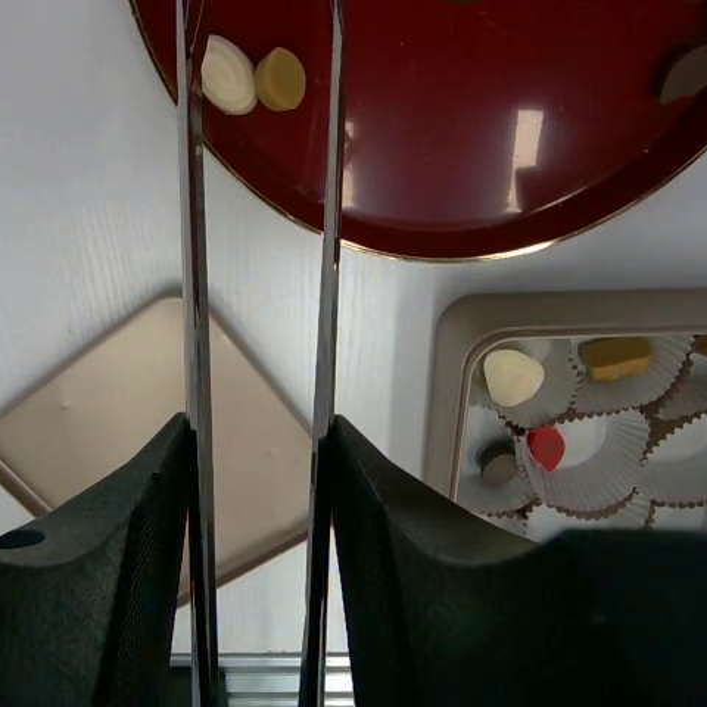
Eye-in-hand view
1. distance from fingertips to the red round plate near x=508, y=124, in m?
About 0.220 meters.
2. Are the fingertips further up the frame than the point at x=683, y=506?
Yes.
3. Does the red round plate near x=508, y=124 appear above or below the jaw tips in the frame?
Above.
